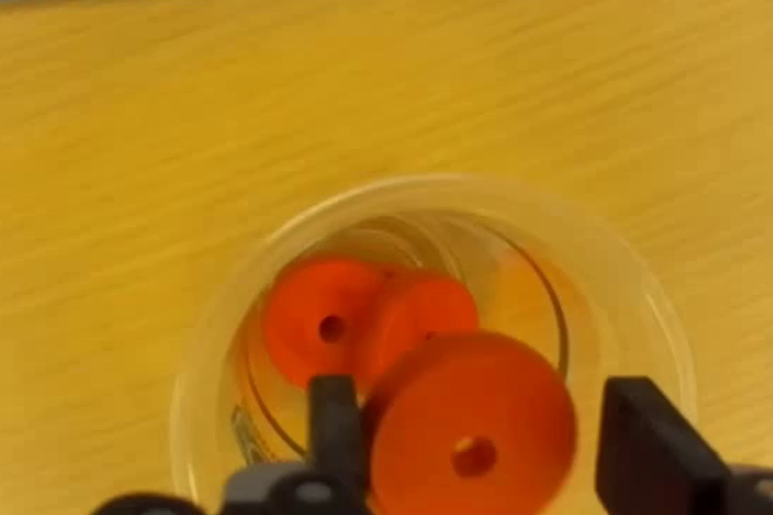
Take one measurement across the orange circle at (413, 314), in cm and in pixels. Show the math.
True size ~ 3.1 cm
Endpoints: (356, 347), (465, 286)
Apparent size = sqrt((465 - 356)**2 + (347 - 286)**2) = 125 px
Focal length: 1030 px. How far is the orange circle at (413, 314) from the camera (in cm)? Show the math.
Distance = focal length * true size / apparent size = 1030 * 3.1 / 125 = 25.5 cm
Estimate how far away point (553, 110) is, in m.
0.277
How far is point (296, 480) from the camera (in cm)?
12.8
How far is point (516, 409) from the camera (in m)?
0.166
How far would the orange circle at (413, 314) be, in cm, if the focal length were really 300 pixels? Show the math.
Distance = focal length * true size / apparent size = 300 * 3.1 / 125 = 7.4 cm
